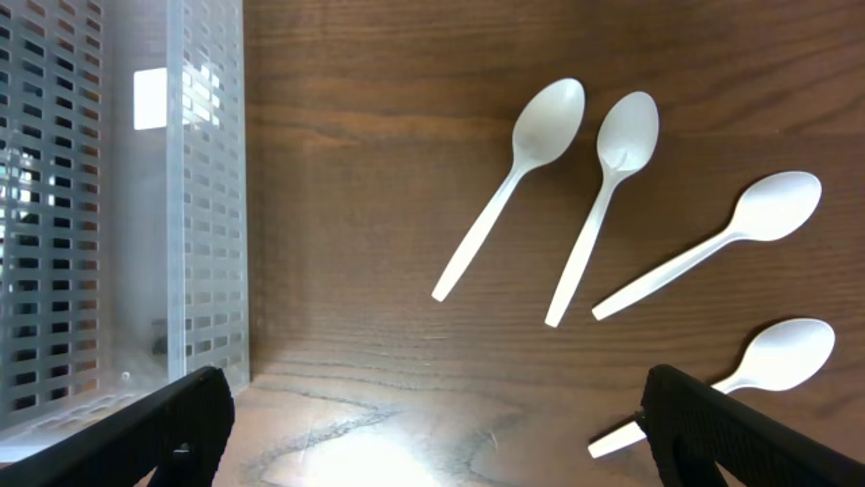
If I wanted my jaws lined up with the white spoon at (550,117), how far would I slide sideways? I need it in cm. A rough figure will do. right by 8 cm
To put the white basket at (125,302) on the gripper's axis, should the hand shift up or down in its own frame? down
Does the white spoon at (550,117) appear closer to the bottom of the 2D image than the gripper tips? no
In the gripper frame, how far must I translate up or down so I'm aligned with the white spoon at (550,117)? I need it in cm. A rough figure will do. up by 3 cm
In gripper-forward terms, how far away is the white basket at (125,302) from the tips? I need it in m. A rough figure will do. approximately 0.19 m
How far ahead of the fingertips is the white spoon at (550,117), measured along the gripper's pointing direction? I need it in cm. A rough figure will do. approximately 22 cm
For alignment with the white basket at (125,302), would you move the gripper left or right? left
